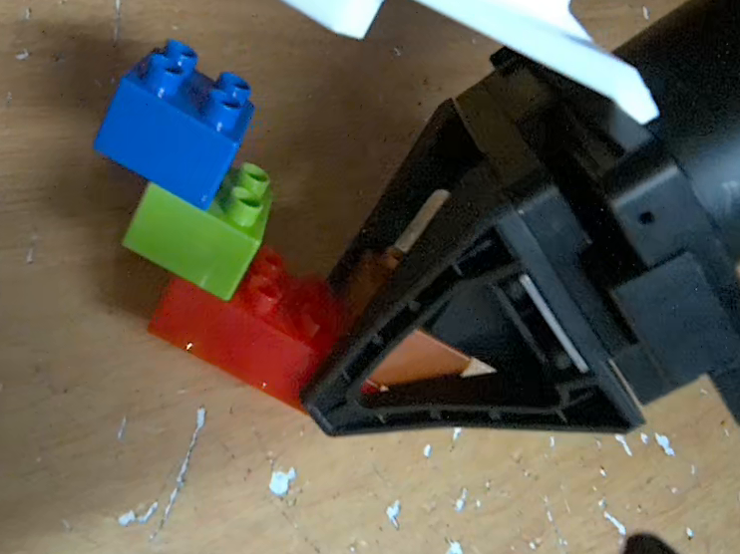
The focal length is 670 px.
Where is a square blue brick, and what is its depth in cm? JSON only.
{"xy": [175, 129], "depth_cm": 15.4}
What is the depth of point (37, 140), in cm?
20.6
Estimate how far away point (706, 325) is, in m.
0.132
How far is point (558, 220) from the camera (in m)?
0.138
